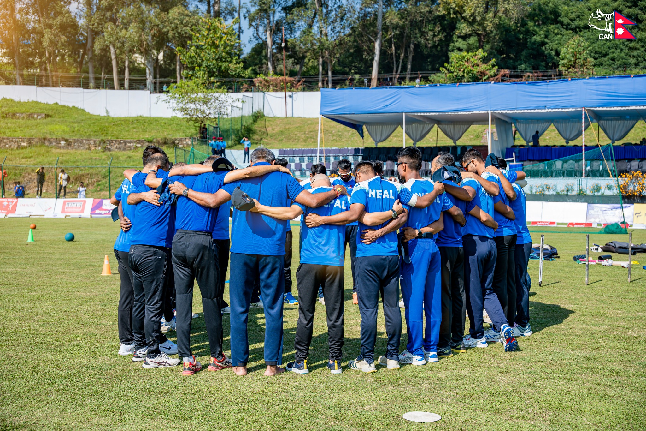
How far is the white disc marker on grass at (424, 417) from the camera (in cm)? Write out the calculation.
Edges: (402, 416), (441, 416)
Actual size ~ 30.0 cm
Apparent size = 441 - 402 = 39 px
Focal length ~ 540 px
Depth = focal length * actual size / apparent size = 540 * 30.0 / 39 = 415.4 cm
